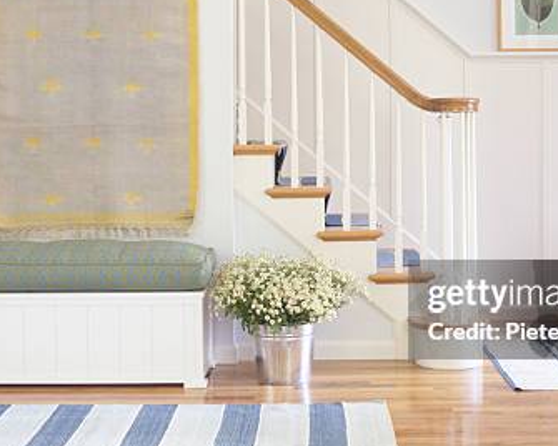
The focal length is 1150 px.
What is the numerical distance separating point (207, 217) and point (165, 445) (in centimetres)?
147

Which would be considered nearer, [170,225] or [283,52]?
[170,225]

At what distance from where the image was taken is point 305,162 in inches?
233

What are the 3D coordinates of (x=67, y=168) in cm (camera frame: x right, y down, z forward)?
(-92, -24, 503)

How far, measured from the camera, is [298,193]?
5073mm

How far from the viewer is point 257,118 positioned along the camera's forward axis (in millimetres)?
6059

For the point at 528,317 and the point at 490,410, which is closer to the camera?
the point at 490,410

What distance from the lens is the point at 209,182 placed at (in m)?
5.06

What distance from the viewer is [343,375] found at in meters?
4.83

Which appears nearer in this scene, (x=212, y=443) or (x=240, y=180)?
(x=212, y=443)

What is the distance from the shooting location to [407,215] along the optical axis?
20.3 feet

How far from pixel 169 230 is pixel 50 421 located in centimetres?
119

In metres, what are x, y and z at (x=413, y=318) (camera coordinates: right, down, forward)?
(0.60, 0.42, 5.09)

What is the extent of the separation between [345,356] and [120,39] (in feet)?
5.65

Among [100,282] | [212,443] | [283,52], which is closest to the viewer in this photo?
[212,443]

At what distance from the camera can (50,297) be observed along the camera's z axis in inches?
183

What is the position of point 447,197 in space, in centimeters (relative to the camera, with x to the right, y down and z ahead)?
(73, -11, 499)

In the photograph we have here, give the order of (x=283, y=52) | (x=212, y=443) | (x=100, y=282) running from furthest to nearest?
(x=283, y=52) > (x=100, y=282) > (x=212, y=443)

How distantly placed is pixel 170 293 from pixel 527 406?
146 cm

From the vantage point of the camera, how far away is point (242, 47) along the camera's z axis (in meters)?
5.04

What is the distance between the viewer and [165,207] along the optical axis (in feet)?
16.5

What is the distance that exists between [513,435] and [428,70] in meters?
2.69

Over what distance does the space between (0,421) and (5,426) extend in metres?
0.08
